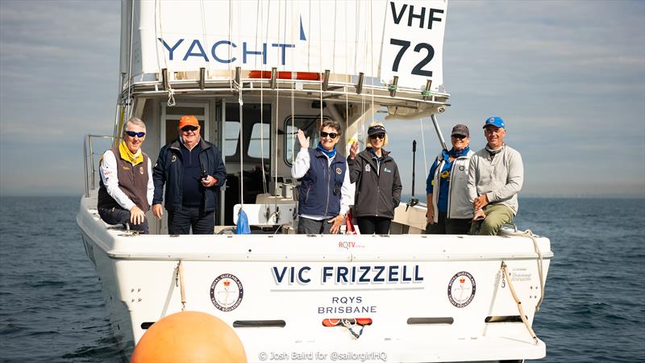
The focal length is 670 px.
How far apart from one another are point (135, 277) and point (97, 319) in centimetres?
744

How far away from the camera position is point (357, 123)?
9.30 m

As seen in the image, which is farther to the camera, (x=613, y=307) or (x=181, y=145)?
(x=613, y=307)

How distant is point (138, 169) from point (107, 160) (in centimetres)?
28

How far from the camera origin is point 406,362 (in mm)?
5055

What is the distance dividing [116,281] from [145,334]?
3.15ft

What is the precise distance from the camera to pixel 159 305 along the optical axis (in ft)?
16.3

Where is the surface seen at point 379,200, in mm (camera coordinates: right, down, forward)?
(547, 182, 6441)

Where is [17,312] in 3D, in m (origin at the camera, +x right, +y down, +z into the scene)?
(-5.56, 2.39, 12.19)

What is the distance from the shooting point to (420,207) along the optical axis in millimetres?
8375

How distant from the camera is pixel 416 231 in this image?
837 centimetres

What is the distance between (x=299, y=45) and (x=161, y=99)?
6.57ft

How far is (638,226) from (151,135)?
4136 cm

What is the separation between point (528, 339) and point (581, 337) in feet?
20.2

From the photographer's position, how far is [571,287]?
54.1 feet

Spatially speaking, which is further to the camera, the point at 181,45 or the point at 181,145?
the point at 181,45

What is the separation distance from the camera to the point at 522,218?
54.3m

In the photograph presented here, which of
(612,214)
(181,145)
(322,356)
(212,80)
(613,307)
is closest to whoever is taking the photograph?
(322,356)

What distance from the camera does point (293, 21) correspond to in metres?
7.68

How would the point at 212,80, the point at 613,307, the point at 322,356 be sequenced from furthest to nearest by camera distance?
the point at 613,307 → the point at 212,80 → the point at 322,356

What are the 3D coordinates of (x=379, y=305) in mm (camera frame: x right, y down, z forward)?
(447, 973, 5258)

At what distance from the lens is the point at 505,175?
6.04 metres

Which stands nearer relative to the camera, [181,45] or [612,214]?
[181,45]
